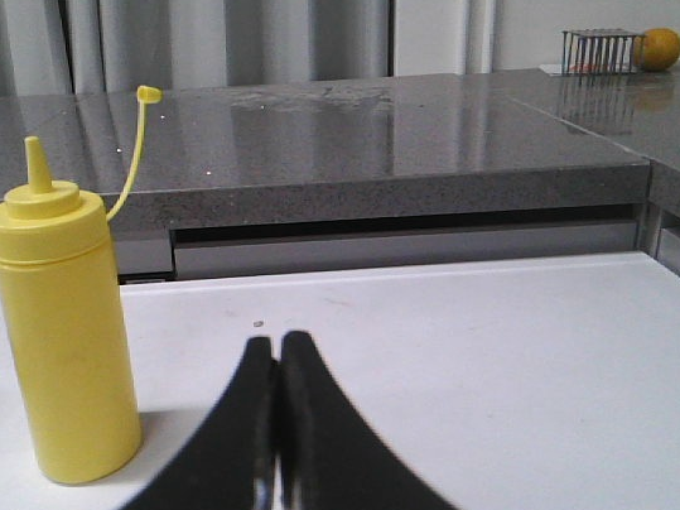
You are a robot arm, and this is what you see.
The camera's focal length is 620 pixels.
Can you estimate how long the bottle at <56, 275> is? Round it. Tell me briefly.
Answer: The real-world length of the bottle at <56, 275> comes to approximately 8 inches.
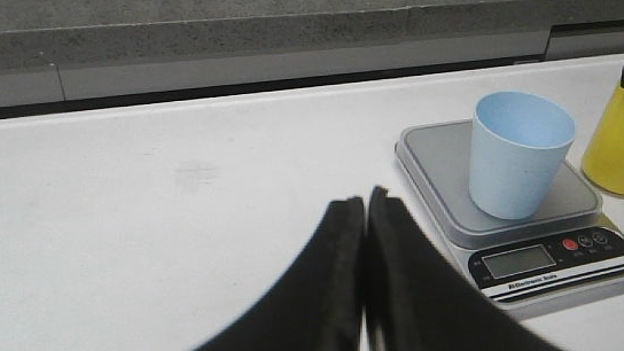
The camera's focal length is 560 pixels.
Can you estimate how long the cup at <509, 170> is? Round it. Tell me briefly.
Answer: The real-world length of the cup at <509, 170> comes to approximately 4 inches.
